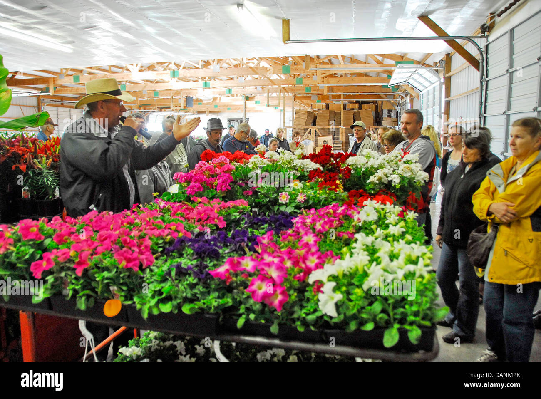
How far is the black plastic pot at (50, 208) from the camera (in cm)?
334.2
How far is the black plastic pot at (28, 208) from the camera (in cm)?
339.5
